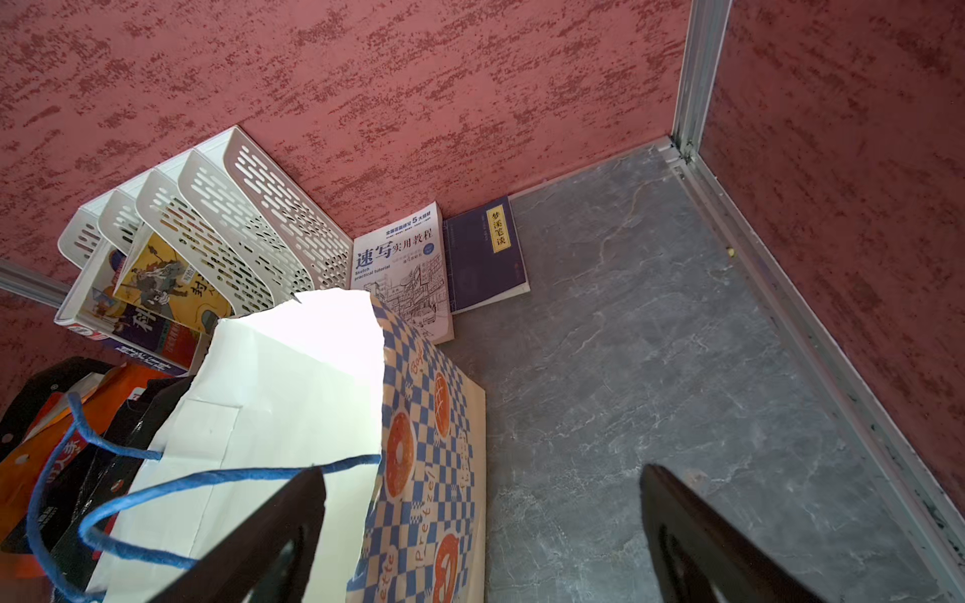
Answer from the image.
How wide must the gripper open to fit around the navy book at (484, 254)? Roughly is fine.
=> It measures about 13 centimeters.
